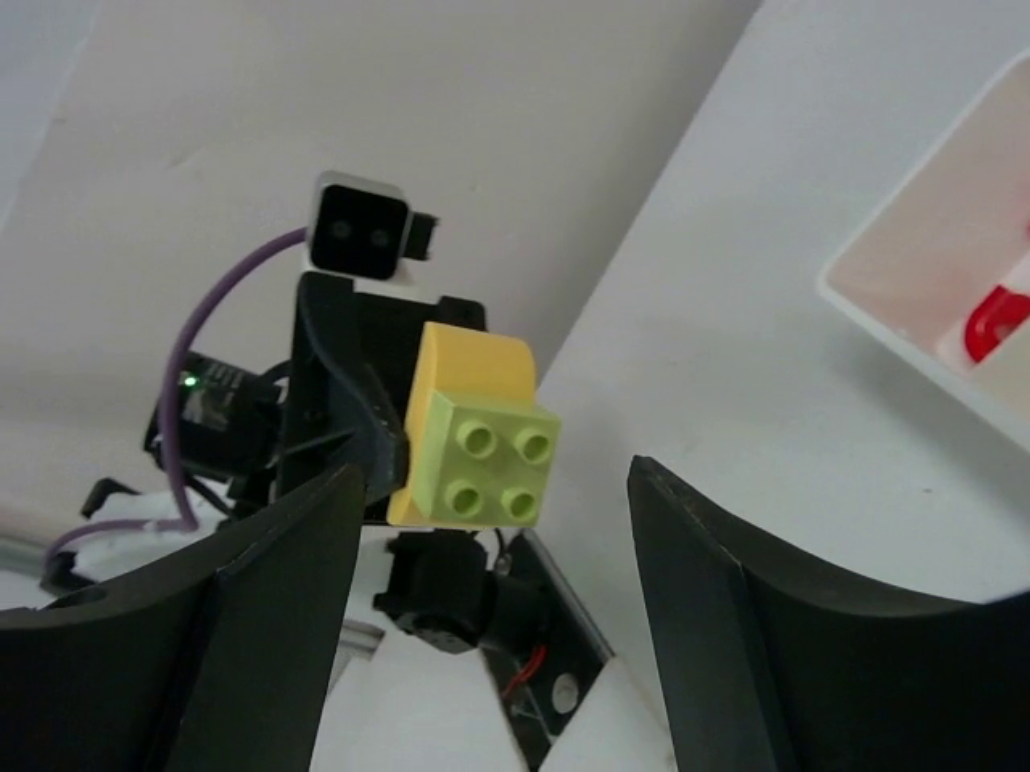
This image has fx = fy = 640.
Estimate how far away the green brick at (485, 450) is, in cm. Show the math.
True span ≈ 3.3 cm
Endpoints: (468, 526), (497, 399)
Apparent span = √((497 − 468)² + (526 − 399)²) = 130 px
Distance = focal length × true span ÷ apparent span = 640 × 3.3 ÷ 130 = 16.2 cm
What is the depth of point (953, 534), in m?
0.314
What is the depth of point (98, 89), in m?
0.576
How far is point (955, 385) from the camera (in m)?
0.248
